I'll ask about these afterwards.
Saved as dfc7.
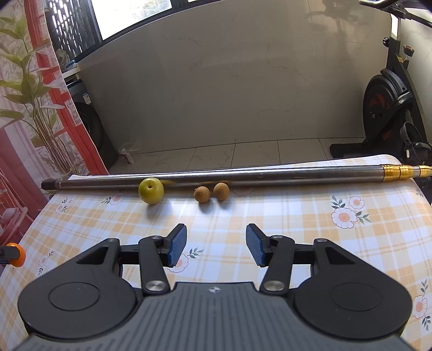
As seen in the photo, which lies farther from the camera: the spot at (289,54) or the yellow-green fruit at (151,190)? spot at (289,54)
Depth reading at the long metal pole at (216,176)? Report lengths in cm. 34.1
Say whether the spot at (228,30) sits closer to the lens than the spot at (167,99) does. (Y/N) Y
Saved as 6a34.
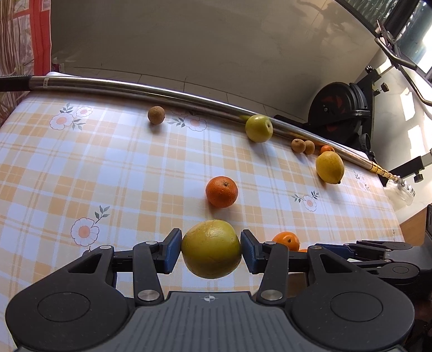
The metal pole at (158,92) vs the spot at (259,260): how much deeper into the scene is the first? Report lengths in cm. 21.1
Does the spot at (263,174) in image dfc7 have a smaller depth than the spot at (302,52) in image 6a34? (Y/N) Y
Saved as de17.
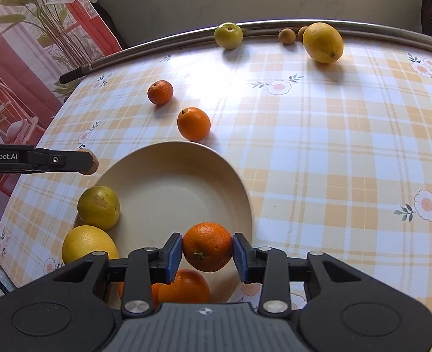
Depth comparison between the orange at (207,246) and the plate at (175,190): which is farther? plate
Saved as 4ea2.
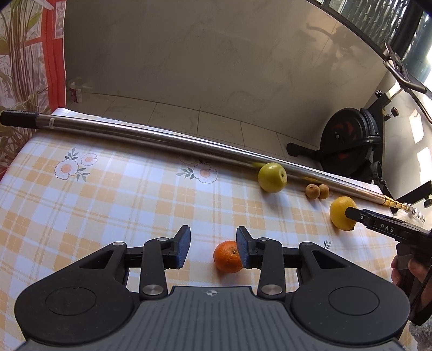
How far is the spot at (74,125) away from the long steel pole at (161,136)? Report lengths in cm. 15.5
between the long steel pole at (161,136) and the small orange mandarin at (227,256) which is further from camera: long steel pole
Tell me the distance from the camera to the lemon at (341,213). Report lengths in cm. 29.8
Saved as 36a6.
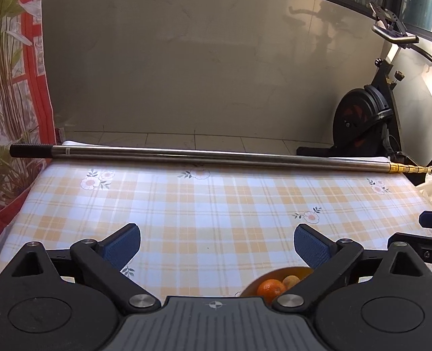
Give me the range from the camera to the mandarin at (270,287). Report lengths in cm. 27.5
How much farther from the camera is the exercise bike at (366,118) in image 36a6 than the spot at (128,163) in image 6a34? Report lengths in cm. 93.0
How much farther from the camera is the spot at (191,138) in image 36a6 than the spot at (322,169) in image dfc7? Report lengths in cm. 125.8
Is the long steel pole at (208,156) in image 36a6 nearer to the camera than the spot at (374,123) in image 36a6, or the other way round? long steel pole at (208,156) in image 36a6
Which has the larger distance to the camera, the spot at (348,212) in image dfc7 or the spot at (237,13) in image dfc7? spot at (237,13) in image dfc7
